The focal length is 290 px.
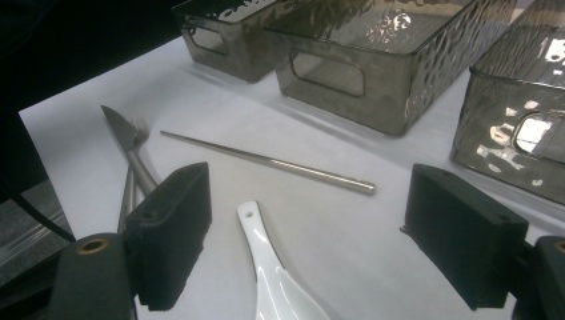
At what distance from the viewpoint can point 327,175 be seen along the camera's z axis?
23.6cm

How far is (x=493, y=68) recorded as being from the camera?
0.679 feet

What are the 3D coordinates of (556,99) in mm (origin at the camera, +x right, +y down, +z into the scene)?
(141, -31, 148)

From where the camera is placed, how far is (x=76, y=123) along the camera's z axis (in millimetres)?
379

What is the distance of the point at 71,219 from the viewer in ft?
0.841

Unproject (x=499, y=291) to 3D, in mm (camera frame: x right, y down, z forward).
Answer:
(52, 32, 69)

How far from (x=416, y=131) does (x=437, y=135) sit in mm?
17

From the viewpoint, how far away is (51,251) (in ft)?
3.637

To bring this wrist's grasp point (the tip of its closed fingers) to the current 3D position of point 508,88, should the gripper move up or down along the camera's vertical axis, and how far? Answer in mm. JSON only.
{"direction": "up", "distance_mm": 46}

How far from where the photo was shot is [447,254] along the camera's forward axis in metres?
0.082

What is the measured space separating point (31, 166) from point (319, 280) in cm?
152.2

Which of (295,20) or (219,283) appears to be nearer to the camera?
(219,283)

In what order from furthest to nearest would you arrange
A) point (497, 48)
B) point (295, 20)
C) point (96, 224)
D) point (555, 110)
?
point (295, 20)
point (96, 224)
point (497, 48)
point (555, 110)

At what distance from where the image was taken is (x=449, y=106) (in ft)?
0.874

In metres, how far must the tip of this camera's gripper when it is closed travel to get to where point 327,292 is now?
0.095

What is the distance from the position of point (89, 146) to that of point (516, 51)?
0.433 m

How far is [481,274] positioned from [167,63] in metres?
0.491

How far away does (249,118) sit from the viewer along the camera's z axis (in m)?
0.315

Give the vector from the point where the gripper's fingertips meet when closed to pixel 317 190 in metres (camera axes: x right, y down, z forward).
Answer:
(0.019, 0.017, 0.115)

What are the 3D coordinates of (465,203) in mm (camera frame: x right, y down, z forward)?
(47, 11, 74)

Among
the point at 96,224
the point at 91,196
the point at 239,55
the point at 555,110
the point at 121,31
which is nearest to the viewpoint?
the point at 555,110

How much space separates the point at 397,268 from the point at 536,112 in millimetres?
116

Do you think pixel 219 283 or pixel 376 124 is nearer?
pixel 219 283

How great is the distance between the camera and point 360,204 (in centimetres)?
21.1

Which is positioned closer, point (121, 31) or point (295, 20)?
point (295, 20)

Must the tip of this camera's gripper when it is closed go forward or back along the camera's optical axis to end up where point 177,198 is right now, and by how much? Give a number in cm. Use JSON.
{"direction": "back", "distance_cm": 3.7}

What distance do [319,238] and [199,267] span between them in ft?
0.279
